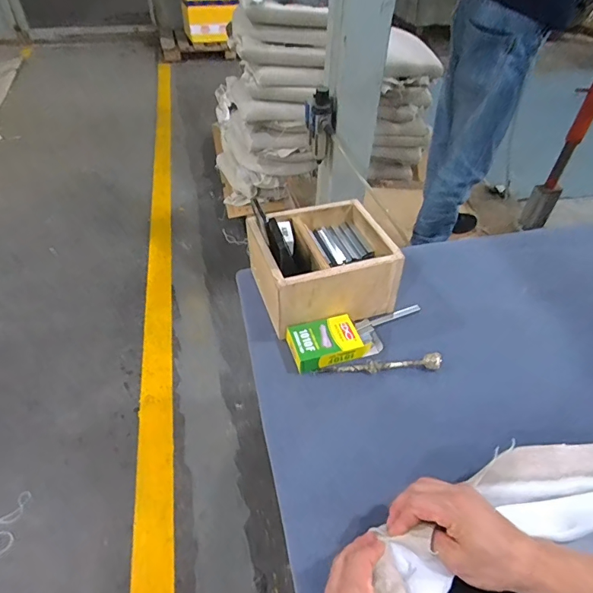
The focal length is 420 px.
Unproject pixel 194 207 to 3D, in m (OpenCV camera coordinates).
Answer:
(-0.580, -0.507, 2.400)

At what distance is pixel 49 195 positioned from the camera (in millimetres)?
2485

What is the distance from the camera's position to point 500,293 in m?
0.818

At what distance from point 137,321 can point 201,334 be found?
28.5 centimetres

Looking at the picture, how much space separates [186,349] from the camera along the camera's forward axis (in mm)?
1653

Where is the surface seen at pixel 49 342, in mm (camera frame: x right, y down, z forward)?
(-992, 184, 1696)

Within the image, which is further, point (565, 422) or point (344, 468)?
point (565, 422)

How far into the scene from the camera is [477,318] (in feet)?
2.506

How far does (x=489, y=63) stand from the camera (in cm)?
111.0

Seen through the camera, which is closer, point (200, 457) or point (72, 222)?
point (200, 457)

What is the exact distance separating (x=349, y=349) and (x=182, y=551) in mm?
897

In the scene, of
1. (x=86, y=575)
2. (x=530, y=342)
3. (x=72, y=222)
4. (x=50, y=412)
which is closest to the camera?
(x=530, y=342)

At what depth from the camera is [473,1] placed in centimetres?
102.6

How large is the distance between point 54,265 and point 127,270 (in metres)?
0.372

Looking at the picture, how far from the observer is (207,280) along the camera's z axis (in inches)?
76.56

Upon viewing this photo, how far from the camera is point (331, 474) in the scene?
58.5 cm

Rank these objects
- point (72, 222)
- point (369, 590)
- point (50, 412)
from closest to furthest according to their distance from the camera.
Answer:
point (369, 590), point (50, 412), point (72, 222)

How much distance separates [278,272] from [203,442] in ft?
3.118

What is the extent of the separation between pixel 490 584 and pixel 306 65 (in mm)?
1847

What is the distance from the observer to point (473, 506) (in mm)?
434

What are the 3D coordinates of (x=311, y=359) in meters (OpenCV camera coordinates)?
(0.023, 0.099, 0.670)

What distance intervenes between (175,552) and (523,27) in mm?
1643

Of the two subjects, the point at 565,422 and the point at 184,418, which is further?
the point at 184,418
